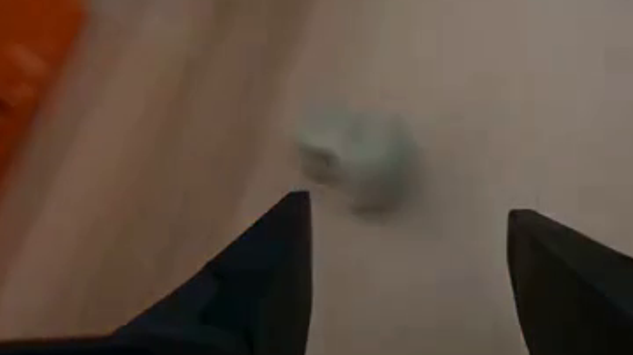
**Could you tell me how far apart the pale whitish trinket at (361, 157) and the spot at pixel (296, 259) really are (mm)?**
The distance is about 58 mm.

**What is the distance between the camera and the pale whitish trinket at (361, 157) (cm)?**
Looks like 14.0 cm.

